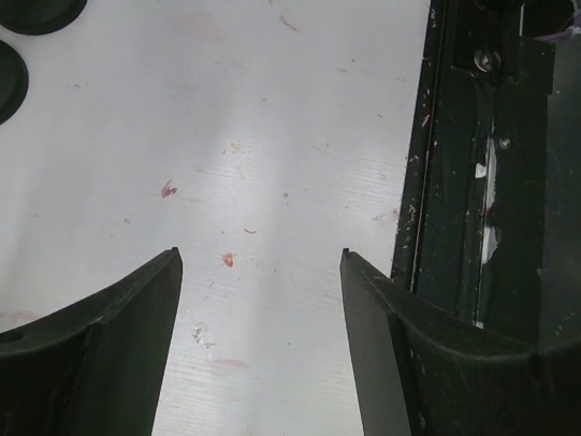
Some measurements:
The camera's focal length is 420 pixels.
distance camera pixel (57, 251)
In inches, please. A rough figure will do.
16 inches.
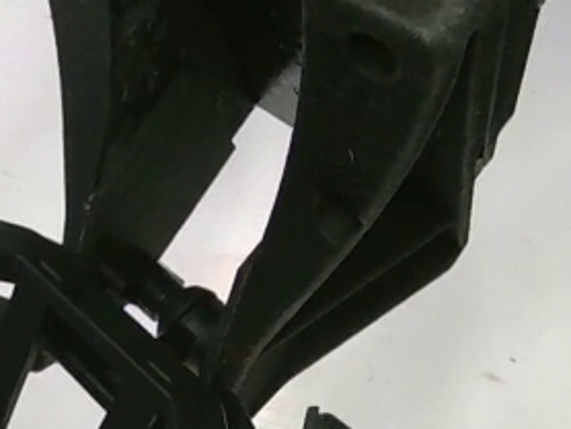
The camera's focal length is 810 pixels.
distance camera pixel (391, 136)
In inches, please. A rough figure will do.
5 inches.
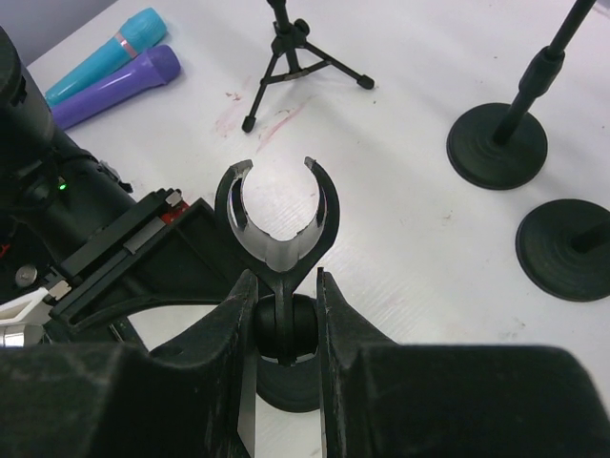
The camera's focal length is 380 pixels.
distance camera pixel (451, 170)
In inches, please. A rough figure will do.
17 inches.
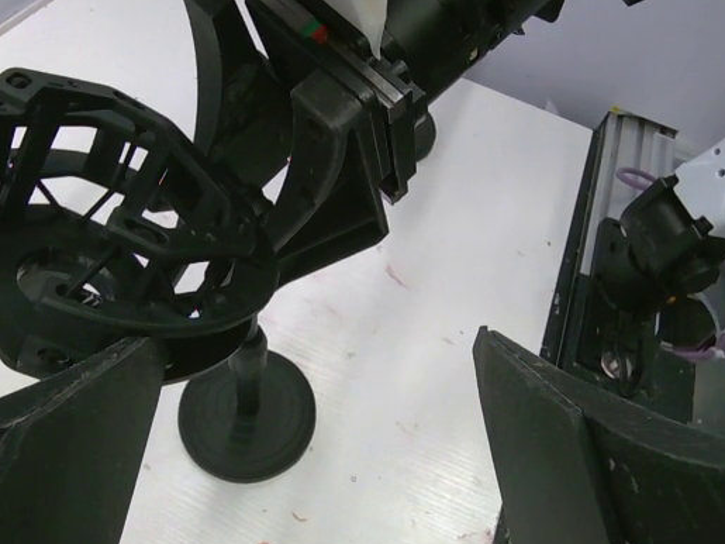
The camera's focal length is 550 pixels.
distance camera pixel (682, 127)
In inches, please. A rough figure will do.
29 inches.
